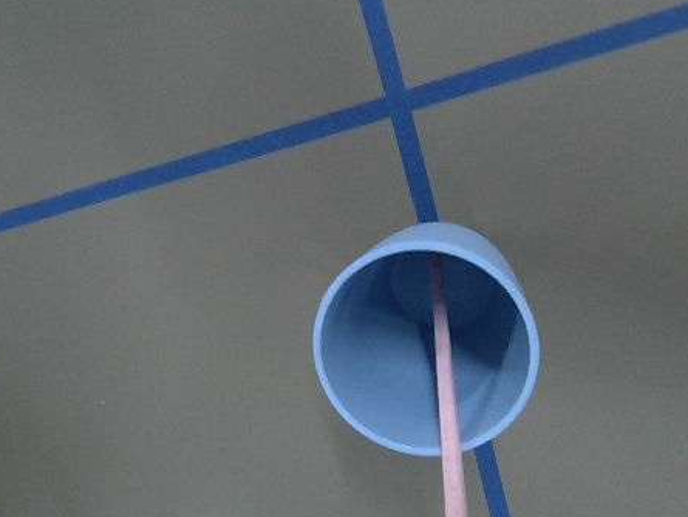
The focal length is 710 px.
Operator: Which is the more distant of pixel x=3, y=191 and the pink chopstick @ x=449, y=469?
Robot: pixel x=3, y=191
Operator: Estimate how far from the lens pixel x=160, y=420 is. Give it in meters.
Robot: 0.403
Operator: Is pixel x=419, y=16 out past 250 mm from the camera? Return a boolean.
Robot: True
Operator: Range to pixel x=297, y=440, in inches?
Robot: 15.3
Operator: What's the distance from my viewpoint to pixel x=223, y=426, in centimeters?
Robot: 39.6
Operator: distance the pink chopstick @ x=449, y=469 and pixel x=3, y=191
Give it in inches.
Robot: 11.5
